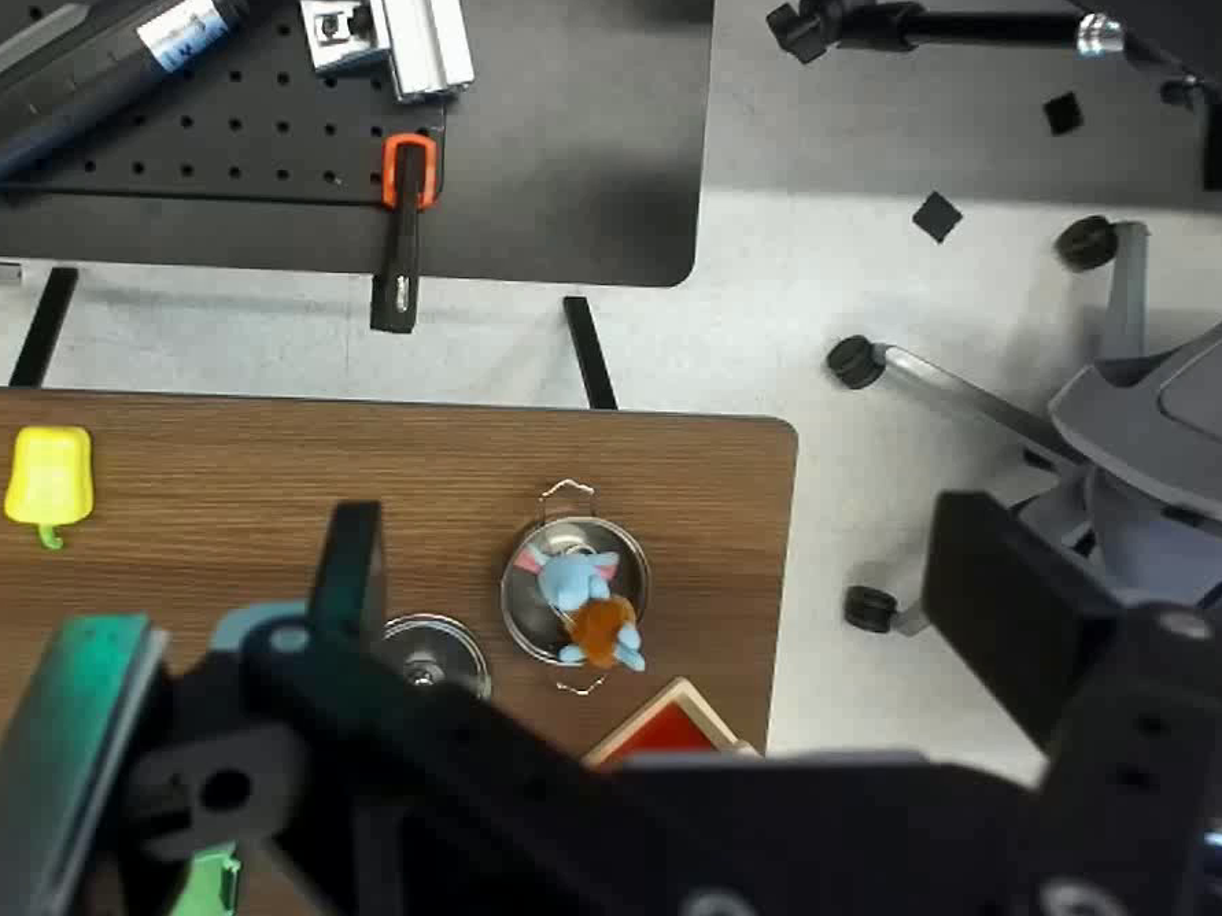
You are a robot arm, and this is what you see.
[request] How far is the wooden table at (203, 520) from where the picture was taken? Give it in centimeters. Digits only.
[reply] 64
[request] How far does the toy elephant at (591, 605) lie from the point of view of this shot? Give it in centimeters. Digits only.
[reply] 66
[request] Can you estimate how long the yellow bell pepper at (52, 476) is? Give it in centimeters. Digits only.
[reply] 8
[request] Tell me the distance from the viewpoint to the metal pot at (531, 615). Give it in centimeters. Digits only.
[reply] 68
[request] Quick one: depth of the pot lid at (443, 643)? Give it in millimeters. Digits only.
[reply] 672
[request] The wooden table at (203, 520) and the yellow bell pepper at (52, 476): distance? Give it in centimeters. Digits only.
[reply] 9
